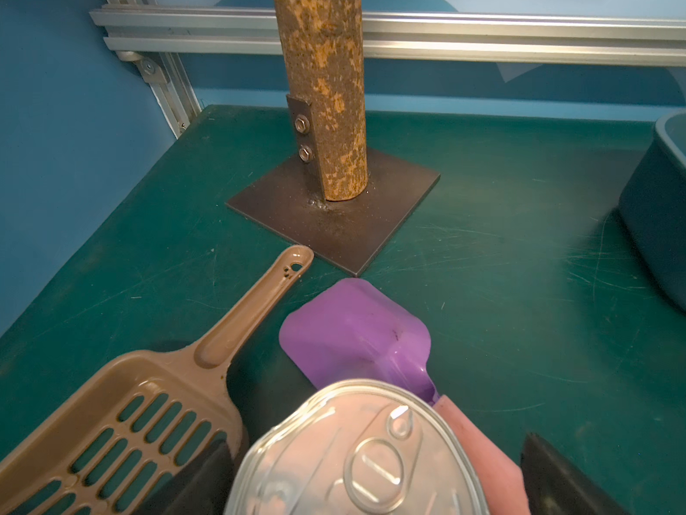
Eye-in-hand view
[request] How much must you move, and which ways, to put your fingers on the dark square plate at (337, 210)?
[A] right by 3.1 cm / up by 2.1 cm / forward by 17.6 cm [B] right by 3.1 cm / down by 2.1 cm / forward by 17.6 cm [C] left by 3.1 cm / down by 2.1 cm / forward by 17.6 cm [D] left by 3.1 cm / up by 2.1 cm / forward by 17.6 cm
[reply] D
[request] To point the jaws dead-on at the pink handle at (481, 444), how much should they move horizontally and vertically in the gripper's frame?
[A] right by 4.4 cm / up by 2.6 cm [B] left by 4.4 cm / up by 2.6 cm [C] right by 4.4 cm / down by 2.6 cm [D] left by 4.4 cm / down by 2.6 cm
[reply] C
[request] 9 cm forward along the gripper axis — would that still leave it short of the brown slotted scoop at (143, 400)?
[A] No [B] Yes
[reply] A
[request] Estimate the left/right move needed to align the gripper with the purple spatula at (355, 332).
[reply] left by 1.1 cm
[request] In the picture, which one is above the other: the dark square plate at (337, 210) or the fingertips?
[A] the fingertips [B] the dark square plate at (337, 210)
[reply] B
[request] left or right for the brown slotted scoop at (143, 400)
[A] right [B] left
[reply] B
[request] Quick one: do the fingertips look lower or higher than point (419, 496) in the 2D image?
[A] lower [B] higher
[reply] B
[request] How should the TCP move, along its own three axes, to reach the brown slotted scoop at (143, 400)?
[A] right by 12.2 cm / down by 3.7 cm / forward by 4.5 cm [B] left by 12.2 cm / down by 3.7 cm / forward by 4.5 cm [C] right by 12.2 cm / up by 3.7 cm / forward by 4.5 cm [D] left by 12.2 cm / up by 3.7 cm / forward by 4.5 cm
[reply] B
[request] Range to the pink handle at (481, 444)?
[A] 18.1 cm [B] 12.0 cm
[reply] B
